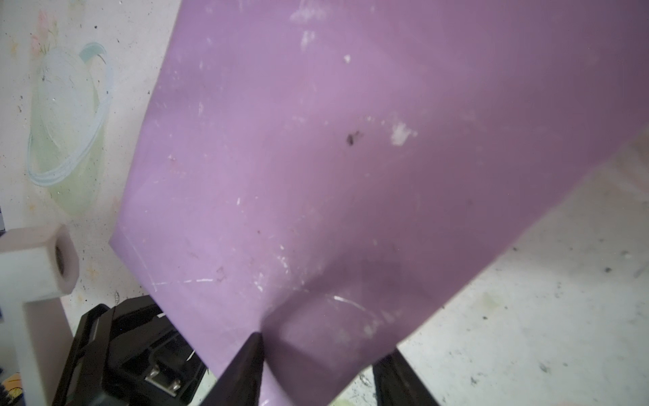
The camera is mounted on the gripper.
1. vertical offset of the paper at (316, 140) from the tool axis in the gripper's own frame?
up 74 millimetres
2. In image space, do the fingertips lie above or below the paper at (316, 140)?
below
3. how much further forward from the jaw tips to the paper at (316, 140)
15 millimetres
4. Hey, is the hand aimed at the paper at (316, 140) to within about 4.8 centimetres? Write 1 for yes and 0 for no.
0
